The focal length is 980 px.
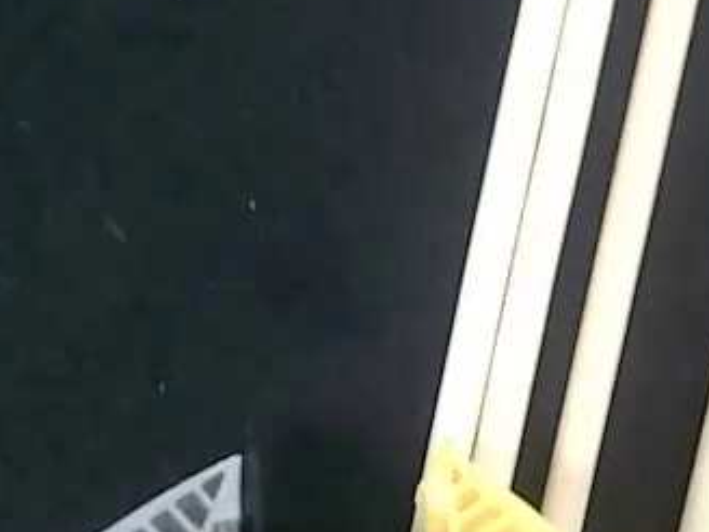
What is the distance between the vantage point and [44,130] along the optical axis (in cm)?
12.9

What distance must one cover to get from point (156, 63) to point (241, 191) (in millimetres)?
20

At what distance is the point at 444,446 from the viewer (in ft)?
0.42

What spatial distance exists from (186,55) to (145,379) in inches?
1.70

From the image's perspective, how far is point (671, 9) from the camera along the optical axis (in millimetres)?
129

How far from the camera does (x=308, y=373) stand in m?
0.13

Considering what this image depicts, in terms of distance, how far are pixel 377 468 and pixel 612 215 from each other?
1.78 inches

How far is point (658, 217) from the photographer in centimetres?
13.0

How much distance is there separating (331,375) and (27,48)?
0.06 m

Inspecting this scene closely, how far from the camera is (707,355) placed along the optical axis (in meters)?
0.13

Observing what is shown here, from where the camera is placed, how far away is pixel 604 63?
0.13 metres

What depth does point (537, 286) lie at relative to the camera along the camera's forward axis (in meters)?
0.13

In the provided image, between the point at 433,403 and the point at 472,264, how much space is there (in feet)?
0.06

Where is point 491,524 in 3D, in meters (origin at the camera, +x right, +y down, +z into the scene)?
(0.016, 0.030, 0.112)

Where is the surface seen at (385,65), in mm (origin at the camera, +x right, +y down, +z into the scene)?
(4, -26, 130)

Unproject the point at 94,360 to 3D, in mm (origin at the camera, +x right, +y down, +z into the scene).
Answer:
(-35, 13, 131)

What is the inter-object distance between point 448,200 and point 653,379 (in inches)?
1.41

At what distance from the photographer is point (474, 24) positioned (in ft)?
0.43
